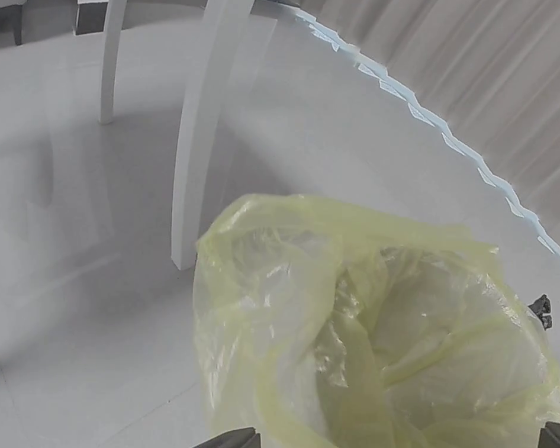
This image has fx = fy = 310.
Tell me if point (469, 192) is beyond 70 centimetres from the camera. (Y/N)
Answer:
Y
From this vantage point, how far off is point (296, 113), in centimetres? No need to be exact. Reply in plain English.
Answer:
Point (296, 113) lies at roughly 86 centimetres from the camera.
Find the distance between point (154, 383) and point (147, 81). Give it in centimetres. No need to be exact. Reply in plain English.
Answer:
Measured in 3D, the distance from point (154, 383) to point (147, 81) is 69 centimetres.
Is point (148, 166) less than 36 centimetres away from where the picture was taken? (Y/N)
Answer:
N
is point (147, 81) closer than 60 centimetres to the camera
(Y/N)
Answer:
N
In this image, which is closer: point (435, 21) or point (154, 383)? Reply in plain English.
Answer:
Of point (435, 21) and point (154, 383), the lower depth value goes to point (154, 383).
